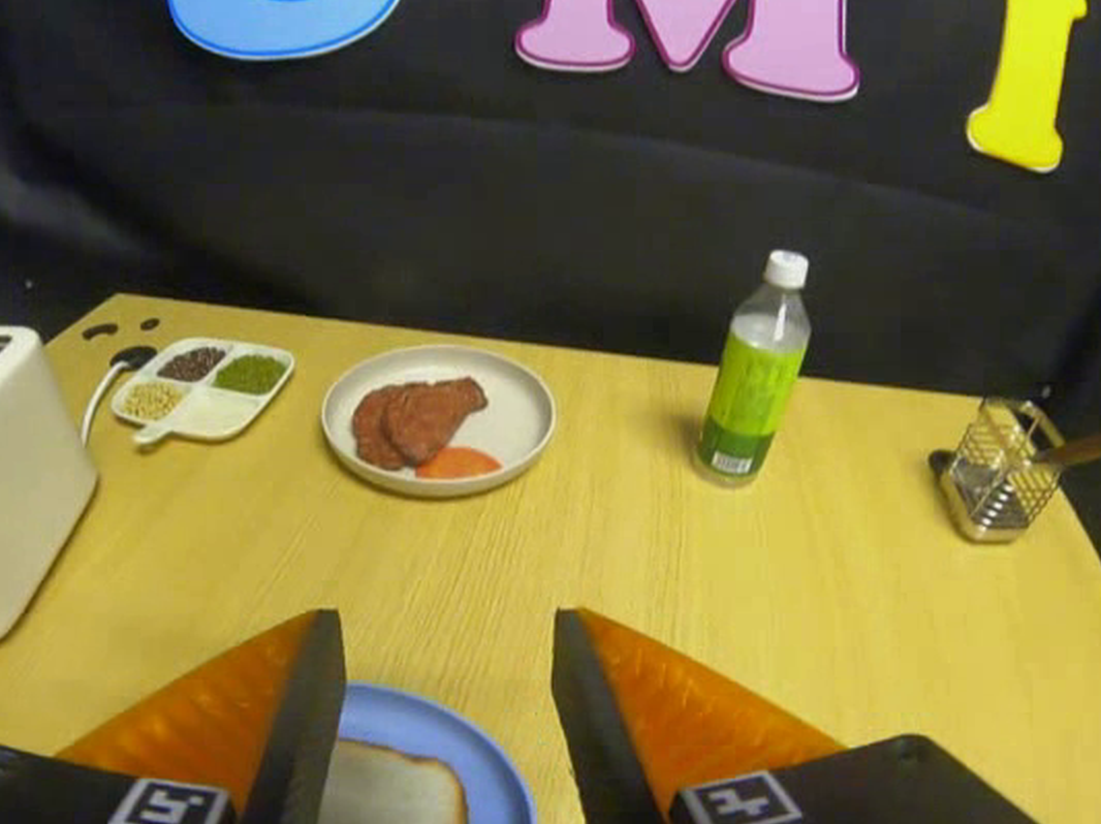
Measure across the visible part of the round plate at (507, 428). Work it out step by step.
Actual span ≈ 20.2 cm
Opposite edges: (323, 421), (554, 421)
Apparent span = 554 − 323 = 231 px
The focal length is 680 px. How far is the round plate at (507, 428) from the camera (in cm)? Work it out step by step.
Depth = focal length × actual span / apparent span = 680 × 20.2 / 231 = 59.5 cm
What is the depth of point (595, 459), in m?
0.560
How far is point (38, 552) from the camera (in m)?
0.397
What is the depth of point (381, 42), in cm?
62.3
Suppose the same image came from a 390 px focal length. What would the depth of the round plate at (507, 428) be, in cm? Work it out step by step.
Depth = focal length × actual span / apparent span = 390 × 20.2 / 231 = 34.1 cm
